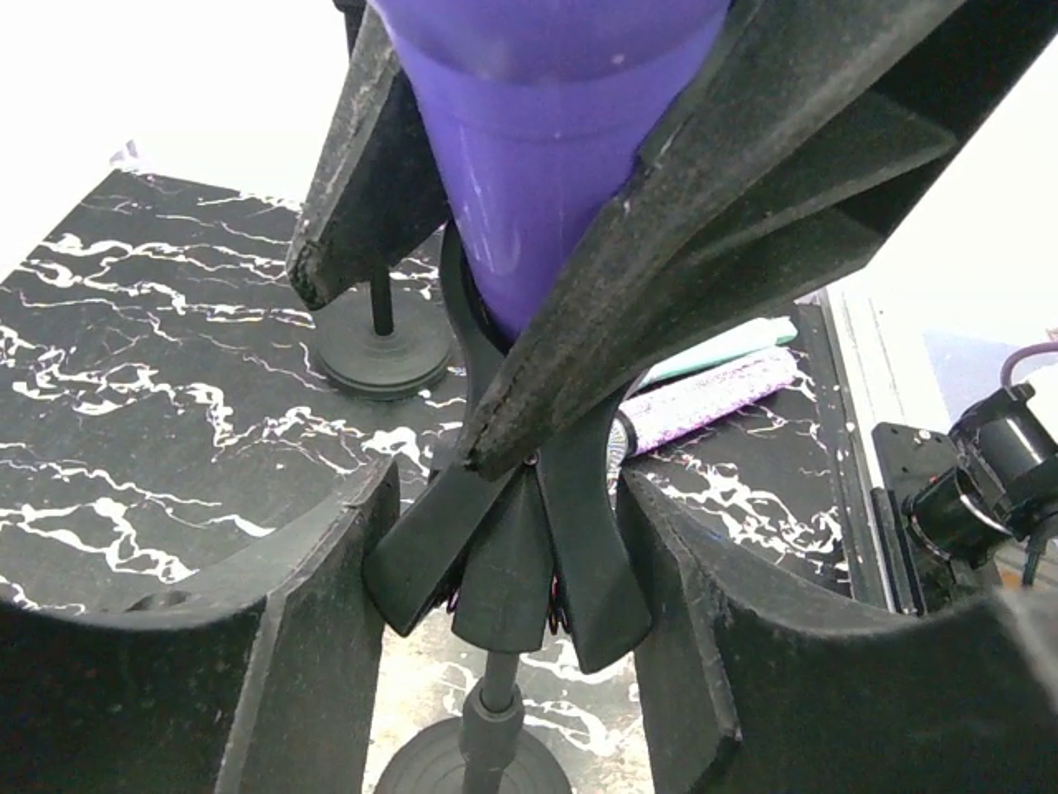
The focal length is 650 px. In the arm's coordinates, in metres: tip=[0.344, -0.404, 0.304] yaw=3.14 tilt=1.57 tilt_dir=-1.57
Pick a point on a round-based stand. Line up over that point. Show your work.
Round-based stand: at (427, 765)
Going straight down, the gripper lands at: (508, 481)
Error right in the image ≈ -0.013 m
Error up in the image ≈ -0.005 m
Image right, in the arm's axes = (cos(yaw), sin(yaw)) = (cos(3.14), sin(3.14)) = (-1.000, 0.002)
Image up, in the arm's axes = (-sin(yaw), cos(yaw)) = (-0.002, -1.000)
Move = error right × image right + error up × image up = -0.013 × (-1.000, 0.002) + (-0.005) × (-0.002, -1.000) = (0.013, 0.005) m
Goal = tip + move = (0.344, -0.404) + (0.013, 0.005) = (0.357, -0.399) m
Distance to move = √(0.013² + 0.005²) = 0.014 m
Lined up before the move (within 0.02 m)? 0.014 < 0.02, so yes
